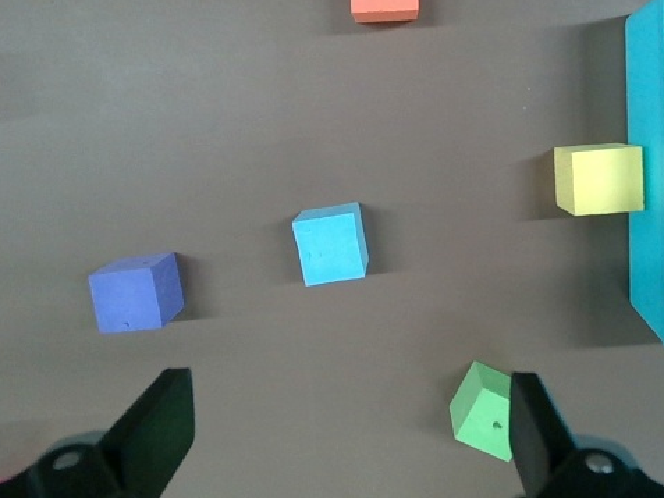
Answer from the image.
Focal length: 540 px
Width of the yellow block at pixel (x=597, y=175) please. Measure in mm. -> 77 mm
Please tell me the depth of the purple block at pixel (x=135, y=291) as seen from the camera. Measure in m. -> 0.508 m
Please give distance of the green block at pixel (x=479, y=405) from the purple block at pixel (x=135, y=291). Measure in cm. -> 34.7 cm
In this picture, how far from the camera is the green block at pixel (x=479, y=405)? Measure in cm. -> 52.0 cm
